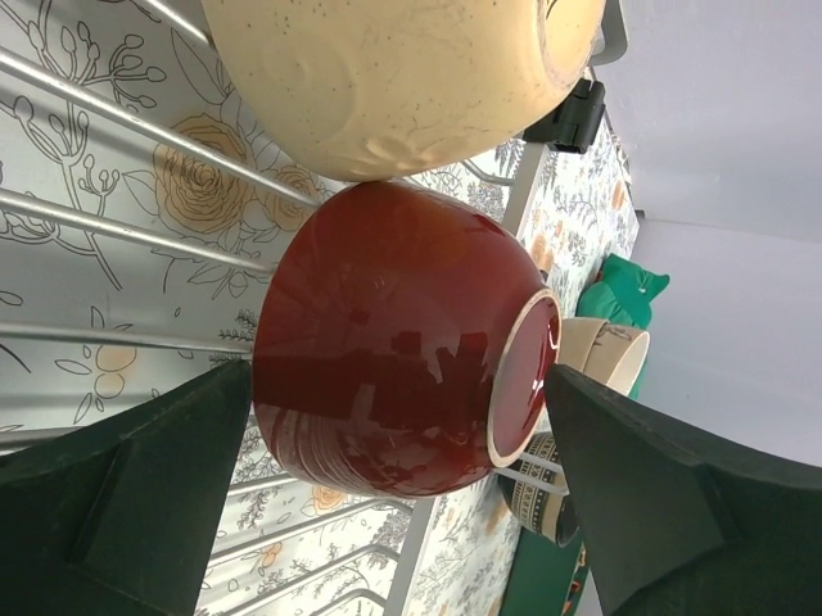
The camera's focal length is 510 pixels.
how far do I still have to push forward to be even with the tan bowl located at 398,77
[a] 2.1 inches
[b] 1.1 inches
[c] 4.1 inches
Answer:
b
